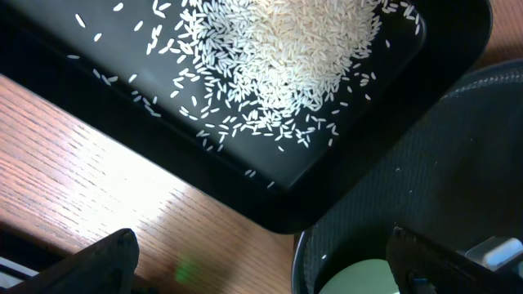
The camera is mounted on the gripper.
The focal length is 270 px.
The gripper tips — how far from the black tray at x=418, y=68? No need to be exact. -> 17 centimetres
